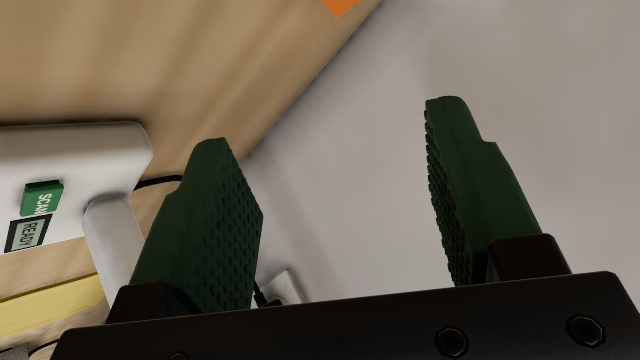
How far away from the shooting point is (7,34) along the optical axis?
19.1 cm

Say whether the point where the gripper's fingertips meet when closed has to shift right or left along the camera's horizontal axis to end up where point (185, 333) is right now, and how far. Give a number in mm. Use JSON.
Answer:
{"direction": "left", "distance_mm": 27}

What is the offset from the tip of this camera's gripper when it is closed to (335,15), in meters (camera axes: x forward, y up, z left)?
(0.117, 0.095, -0.005)

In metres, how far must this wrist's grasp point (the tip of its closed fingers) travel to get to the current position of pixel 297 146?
0.273

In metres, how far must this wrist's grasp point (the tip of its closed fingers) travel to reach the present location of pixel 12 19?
0.169

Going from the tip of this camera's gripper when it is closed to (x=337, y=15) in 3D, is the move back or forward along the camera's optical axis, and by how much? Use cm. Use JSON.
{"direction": "forward", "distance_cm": 11.8}

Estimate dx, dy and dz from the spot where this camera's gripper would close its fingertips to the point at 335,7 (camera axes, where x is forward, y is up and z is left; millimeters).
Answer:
(109, 97, -5)

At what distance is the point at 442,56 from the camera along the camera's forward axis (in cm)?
28.9

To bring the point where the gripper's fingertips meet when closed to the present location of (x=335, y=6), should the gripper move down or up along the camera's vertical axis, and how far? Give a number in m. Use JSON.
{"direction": "up", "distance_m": 0.097}

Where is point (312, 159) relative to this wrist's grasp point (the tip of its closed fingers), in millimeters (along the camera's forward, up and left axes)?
(259, 15, 12)

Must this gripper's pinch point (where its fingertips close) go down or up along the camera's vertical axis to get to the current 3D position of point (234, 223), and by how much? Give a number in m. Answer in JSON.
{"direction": "down", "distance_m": 0.018}

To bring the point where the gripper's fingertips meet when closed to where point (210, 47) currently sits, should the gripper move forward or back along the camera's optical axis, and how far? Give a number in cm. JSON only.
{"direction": "forward", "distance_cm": 13.4}

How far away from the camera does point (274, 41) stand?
0.292 m

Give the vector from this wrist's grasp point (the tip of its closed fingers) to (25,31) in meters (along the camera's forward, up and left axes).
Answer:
(0.063, 0.066, 0.144)

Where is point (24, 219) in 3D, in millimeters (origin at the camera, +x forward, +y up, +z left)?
(274, -27, 198)

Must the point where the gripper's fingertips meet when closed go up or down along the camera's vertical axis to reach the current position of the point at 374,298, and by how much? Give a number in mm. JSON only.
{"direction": "down", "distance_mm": 24}

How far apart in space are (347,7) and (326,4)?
0.017 m

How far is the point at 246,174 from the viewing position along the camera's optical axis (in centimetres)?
46.3
